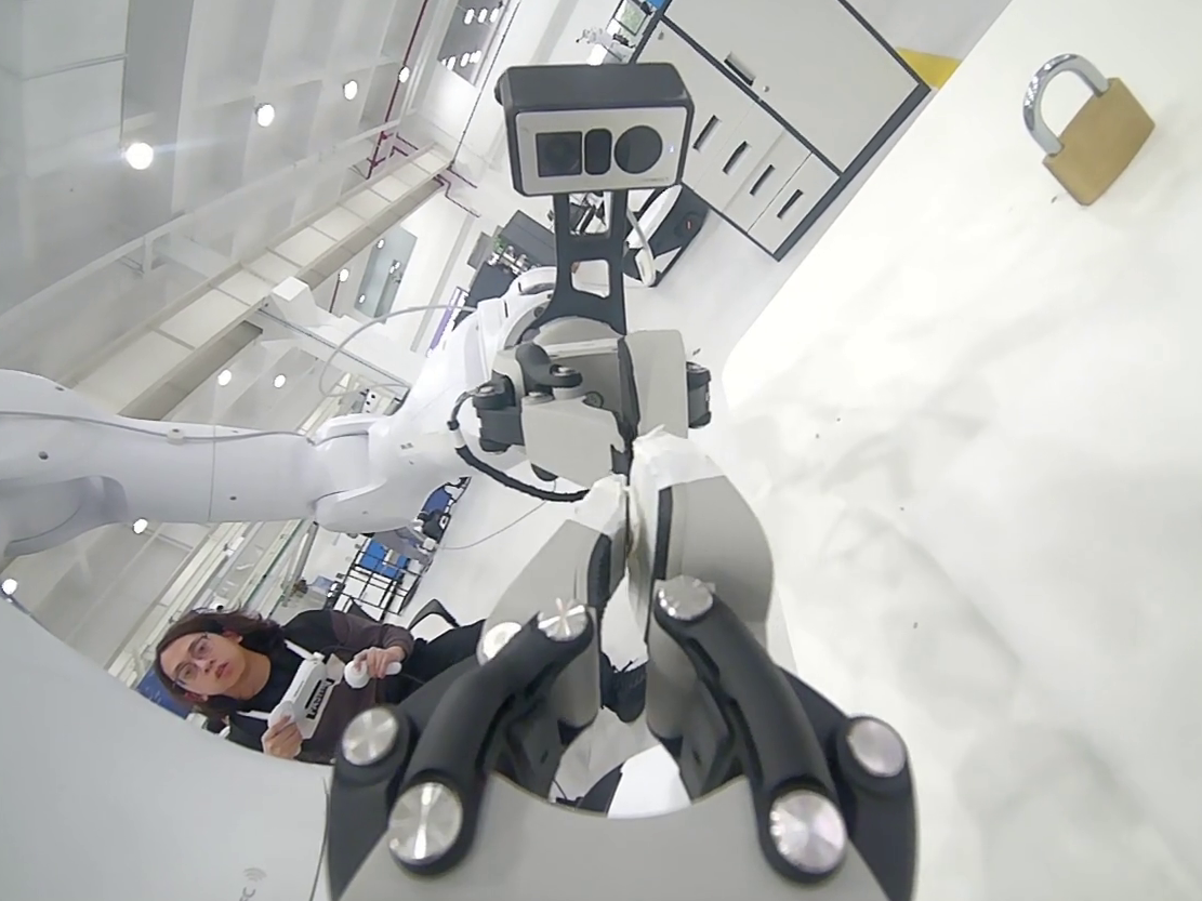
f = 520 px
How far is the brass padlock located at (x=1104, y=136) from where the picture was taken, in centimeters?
21.8 cm.

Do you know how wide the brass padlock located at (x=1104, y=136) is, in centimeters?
4.4 cm.

